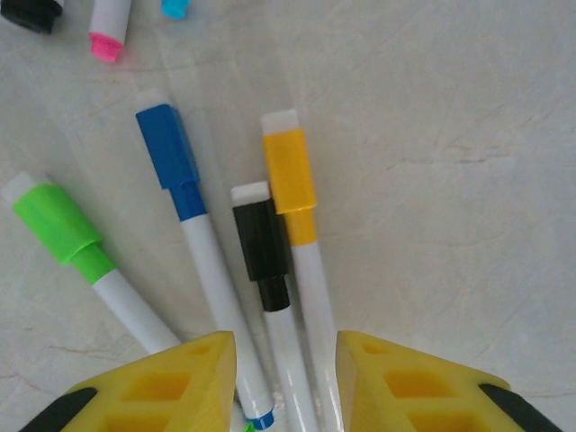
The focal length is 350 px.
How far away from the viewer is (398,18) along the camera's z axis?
0.112 meters

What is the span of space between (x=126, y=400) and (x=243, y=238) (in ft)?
0.183

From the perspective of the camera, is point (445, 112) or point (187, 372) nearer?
point (187, 372)

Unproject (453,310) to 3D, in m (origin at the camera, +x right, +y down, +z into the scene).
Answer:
(0.057, 0.031, 0.117)

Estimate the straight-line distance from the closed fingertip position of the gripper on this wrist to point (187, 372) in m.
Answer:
0.031

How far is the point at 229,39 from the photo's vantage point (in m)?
0.114

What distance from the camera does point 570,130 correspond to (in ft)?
0.367

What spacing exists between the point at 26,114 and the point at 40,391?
0.316 ft

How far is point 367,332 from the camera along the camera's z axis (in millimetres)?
118

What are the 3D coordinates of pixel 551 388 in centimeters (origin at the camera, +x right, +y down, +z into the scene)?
(9.0, 5.7, 11.7)

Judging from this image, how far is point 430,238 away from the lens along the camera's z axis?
116 millimetres

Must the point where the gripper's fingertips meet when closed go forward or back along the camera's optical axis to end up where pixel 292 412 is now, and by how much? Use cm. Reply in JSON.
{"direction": "forward", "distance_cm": 2.8}

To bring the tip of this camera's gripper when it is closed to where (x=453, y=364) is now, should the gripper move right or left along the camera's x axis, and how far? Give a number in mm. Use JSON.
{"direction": "right", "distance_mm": 33}

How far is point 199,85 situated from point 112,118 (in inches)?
1.23

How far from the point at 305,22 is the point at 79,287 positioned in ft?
0.382

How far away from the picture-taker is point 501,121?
11.3cm

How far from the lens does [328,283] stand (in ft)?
0.387

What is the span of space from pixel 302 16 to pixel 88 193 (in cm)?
9.2

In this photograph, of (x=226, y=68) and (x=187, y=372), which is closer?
(x=187, y=372)

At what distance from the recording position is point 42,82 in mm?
117

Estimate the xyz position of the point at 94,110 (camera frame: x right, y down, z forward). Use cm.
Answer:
(-6.3, -3.6, 11.7)

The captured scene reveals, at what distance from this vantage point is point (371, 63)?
11.3cm

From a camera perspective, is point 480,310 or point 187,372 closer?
point 187,372

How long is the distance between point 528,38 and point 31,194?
0.537 feet

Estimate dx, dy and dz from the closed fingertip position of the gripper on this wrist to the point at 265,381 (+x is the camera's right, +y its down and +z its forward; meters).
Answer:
(-0.007, 0.019, 0.023)
